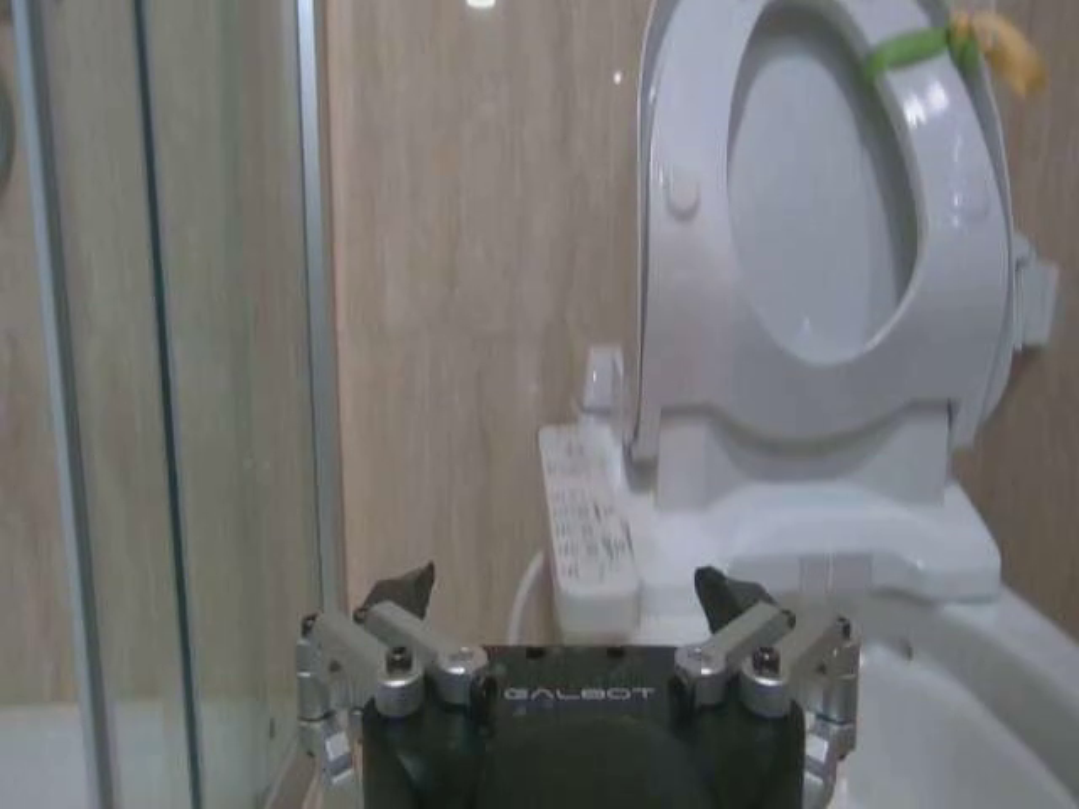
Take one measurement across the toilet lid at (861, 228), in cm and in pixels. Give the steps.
Actual span ≈ 37.5 cm
Edge pixels: (643, 228), (1009, 228)
Span in pixels = 1009 − 643 = 366 px
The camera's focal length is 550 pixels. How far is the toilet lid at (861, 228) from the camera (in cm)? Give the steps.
Depth = focal length × actual span ÷ span in pixels = 550 × 37.5 ÷ 366 = 56.4 cm
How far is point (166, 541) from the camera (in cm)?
49.0
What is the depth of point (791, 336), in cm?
61.5
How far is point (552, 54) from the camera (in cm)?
85.0
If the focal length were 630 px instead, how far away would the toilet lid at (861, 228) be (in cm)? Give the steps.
Depth = focal length × actual span ÷ span in pixels = 630 × 37.5 ÷ 366 = 64.5 cm
